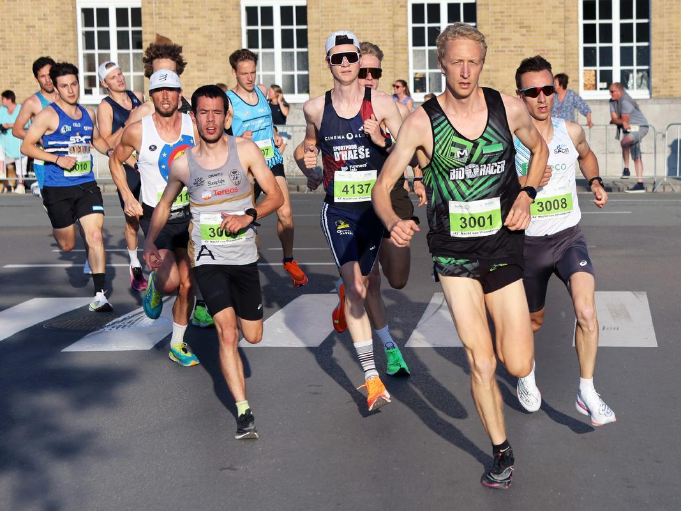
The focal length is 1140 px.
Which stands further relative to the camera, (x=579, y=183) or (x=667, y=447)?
(x=579, y=183)

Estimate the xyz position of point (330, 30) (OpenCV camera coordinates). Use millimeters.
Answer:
(-238, -5602, 28411)

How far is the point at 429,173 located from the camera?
543 cm

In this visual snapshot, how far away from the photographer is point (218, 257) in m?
6.47

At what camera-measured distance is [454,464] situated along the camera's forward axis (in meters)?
5.40

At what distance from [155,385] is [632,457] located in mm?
3151

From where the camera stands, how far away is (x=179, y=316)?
7803mm

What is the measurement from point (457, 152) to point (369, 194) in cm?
179

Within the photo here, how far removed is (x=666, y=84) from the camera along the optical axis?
27.5m

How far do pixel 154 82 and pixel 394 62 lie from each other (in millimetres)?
20873

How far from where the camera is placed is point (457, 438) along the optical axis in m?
5.82

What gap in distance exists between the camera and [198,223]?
21.6 feet

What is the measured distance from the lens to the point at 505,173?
5.41 m

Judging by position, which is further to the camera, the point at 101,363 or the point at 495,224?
the point at 101,363

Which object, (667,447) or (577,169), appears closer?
(667,447)

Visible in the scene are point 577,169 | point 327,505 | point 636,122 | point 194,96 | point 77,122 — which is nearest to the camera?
point 327,505

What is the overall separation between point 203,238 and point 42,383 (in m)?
1.68

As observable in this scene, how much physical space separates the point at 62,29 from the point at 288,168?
294 inches

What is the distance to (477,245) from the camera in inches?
210

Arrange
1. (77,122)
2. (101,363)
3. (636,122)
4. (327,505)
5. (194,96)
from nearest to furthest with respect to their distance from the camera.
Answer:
(327,505) → (194,96) → (101,363) → (77,122) → (636,122)

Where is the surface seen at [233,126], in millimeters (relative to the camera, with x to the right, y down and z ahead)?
(-1014, -1223, 10865)

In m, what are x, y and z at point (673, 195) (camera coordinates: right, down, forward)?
(6.14, -1.10, 20.96)

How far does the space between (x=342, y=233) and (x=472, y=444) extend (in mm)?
1827
